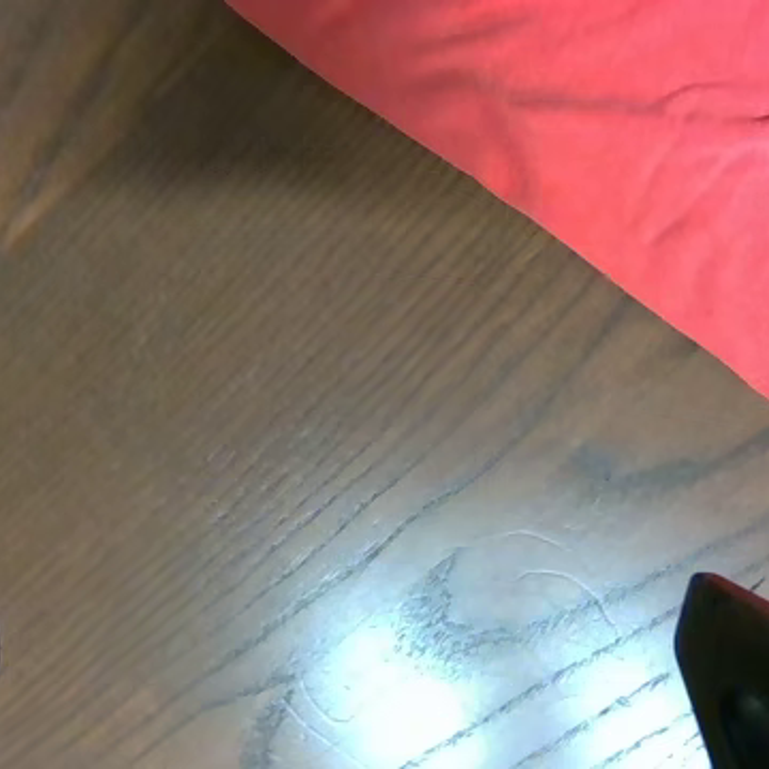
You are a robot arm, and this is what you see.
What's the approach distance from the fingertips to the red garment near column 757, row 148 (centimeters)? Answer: 15.0 centimeters forward.
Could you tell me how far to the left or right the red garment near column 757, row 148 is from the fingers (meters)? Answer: Approximately 0.130 meters right.
